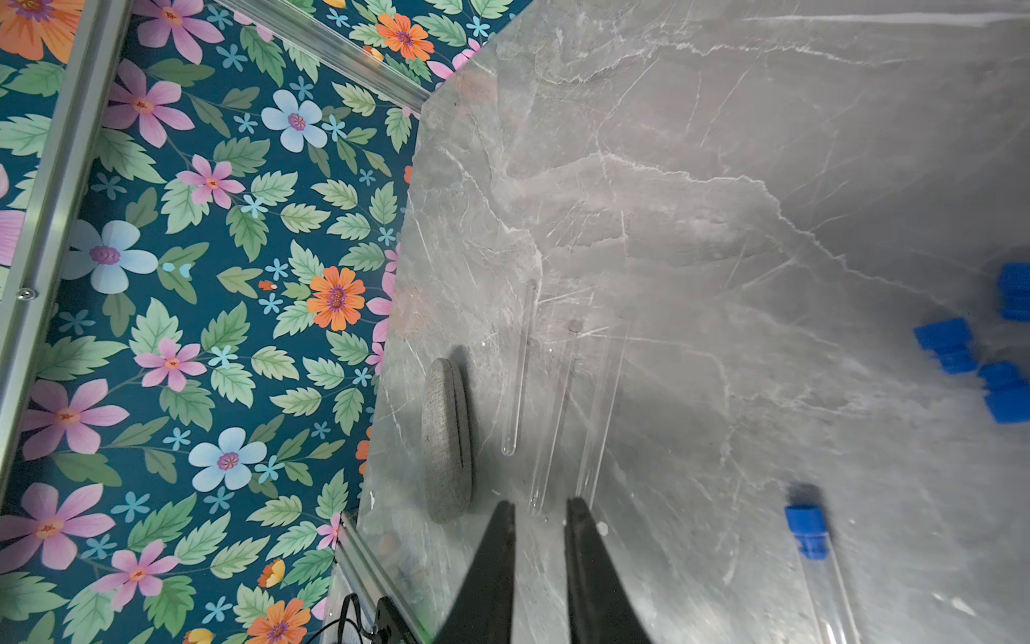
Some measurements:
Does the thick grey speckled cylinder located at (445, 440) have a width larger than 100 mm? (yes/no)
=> no
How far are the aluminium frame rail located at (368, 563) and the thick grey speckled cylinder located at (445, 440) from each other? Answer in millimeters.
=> 313 mm
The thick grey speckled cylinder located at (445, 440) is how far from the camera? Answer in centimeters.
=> 37.5 cm
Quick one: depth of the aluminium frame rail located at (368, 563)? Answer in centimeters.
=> 53.3 cm
